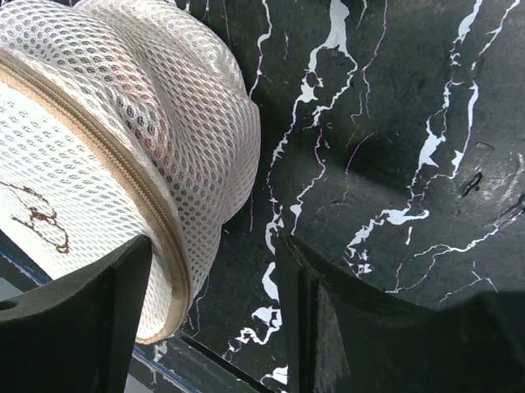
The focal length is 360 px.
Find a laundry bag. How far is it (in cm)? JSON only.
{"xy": [79, 115], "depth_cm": 11.5}
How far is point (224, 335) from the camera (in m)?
0.302
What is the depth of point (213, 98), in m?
0.159
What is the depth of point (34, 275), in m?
0.437
